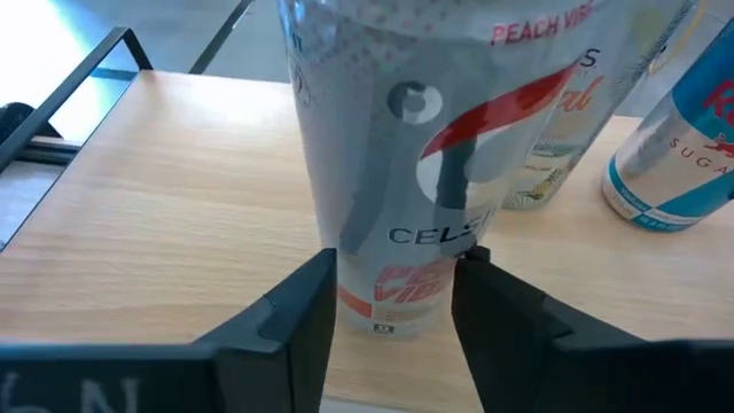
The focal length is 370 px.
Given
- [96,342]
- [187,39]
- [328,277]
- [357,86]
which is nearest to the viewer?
[357,86]

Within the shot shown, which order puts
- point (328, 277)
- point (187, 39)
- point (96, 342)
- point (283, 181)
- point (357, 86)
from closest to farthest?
1. point (357, 86)
2. point (328, 277)
3. point (96, 342)
4. point (283, 181)
5. point (187, 39)

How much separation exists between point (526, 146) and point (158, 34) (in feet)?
7.292

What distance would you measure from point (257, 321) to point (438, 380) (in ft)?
0.428

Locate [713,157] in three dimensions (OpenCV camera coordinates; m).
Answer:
(0.143, -0.020, 0.153)

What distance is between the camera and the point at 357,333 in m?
0.176

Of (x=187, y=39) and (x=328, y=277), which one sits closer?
(x=328, y=277)

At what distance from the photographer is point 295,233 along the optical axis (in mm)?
212

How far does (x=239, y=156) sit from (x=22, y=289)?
0.128 m

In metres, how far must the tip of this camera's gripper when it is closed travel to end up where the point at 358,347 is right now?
0.084

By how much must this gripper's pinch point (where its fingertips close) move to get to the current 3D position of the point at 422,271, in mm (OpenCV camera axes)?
(5, 0, -4)

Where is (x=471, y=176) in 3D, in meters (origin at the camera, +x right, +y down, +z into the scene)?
(0.021, -0.006, 0.074)

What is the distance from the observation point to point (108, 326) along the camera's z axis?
0.585ft

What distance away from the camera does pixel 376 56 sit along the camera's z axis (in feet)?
0.181

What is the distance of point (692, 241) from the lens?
197 mm

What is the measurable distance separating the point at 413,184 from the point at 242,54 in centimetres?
198.5

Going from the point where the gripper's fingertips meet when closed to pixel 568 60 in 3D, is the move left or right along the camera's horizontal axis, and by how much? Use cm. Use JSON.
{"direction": "right", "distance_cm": 2.0}

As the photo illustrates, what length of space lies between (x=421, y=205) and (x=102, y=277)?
0.619ft

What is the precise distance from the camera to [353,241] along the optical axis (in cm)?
9.9

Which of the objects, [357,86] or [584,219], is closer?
[357,86]

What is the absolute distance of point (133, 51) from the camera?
0.263 meters

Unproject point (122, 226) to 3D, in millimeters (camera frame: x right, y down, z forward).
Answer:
(-137, 11, 206)

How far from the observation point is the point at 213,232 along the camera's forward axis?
209 millimetres

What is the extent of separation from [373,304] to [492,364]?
56mm

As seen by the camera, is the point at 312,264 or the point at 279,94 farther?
the point at 279,94

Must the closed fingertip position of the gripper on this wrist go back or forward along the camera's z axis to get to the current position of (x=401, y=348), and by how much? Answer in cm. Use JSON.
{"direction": "forward", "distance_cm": 6.7}

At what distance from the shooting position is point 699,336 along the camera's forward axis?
17.0cm
